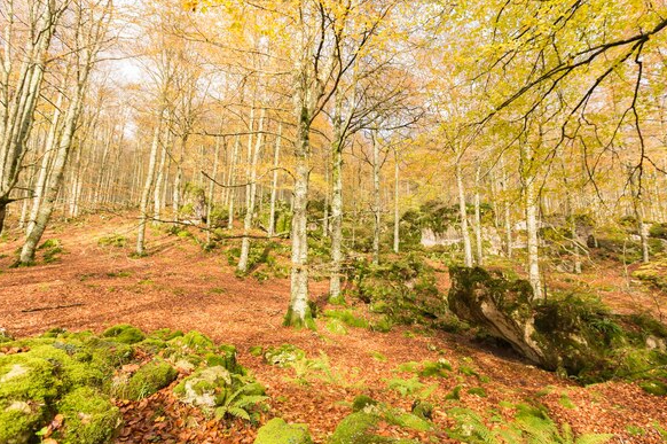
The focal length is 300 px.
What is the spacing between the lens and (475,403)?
4.94 meters

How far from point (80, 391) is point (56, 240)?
16252 mm

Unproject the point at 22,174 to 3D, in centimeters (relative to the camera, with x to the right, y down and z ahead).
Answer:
(-3724, -563, 3506)

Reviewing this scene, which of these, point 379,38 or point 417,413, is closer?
point 417,413

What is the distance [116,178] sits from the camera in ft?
127

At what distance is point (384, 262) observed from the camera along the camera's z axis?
1519cm

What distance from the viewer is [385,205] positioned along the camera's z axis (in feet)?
88.7

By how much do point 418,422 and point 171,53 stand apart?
701 inches

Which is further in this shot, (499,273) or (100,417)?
(499,273)

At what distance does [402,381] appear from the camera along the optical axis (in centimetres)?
526

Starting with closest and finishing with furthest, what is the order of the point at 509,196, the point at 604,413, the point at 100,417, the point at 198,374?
1. the point at 100,417
2. the point at 198,374
3. the point at 604,413
4. the point at 509,196

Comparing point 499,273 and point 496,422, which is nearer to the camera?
point 496,422

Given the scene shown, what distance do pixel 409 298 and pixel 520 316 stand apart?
5.09 m

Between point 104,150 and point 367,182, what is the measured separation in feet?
92.4

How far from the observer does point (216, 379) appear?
3813mm

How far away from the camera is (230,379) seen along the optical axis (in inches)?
158

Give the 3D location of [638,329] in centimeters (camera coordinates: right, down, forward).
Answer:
(799, 282, 791)

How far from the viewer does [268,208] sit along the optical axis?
24317 millimetres

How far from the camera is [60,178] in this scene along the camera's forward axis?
11.0 m

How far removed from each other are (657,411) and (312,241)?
50.8 ft

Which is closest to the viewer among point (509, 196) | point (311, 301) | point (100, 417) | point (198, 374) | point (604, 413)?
point (100, 417)

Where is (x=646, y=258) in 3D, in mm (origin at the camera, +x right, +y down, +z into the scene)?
(17265, 2017, 16606)

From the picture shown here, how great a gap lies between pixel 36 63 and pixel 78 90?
135 inches
